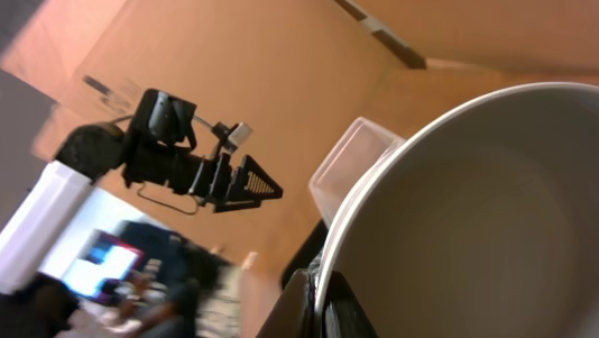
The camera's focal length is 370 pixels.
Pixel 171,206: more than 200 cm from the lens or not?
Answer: no
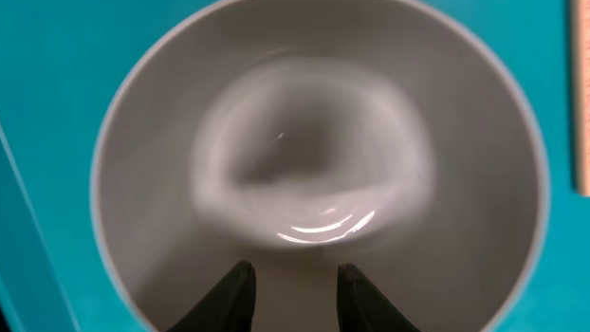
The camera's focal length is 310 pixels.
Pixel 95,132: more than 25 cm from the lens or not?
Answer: no
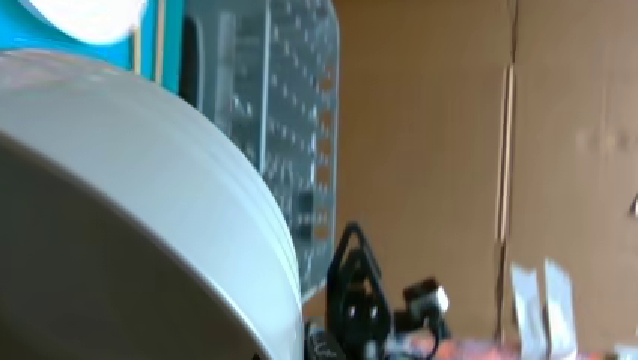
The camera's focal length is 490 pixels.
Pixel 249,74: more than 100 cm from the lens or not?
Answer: no
